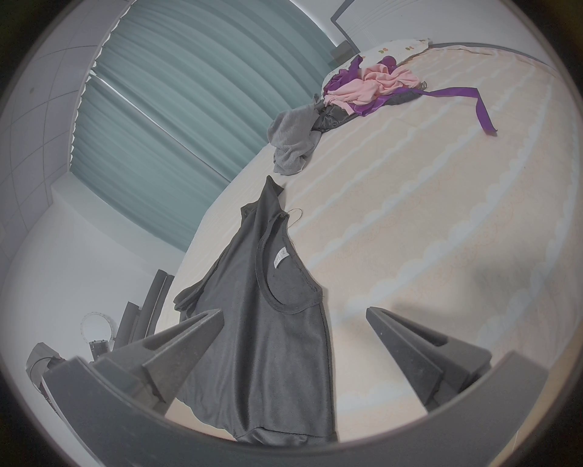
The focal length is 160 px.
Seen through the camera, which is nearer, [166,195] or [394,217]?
[394,217]

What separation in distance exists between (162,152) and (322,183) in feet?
6.372

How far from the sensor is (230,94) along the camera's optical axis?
106.0cm

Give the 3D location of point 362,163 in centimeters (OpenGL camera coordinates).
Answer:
(11.6, 11.4, -22.8)

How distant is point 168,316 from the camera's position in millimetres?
574

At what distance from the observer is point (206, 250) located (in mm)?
619

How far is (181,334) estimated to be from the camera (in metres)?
0.054

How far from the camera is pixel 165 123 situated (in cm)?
110.5

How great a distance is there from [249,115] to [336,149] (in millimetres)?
1367

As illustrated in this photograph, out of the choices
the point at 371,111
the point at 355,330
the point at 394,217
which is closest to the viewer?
the point at 355,330

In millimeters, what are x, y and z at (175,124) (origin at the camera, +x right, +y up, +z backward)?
(-1143, 1084, -1135)

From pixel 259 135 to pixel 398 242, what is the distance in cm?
160.3

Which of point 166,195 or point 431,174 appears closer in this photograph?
point 431,174

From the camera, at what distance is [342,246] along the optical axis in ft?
0.582

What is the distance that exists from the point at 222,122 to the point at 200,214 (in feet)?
3.822

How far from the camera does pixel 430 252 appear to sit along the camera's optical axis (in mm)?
105

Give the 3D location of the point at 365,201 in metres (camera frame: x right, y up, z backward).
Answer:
(0.095, 0.042, -0.187)

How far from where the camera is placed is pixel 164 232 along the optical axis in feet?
6.656

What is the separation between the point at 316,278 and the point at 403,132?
266 millimetres

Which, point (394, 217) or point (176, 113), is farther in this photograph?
point (176, 113)

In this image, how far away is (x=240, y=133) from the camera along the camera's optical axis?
4.323 feet

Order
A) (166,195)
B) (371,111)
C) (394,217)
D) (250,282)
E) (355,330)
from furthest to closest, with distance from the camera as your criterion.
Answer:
(166,195) > (371,111) > (250,282) > (394,217) > (355,330)

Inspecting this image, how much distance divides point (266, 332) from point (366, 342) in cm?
12.3
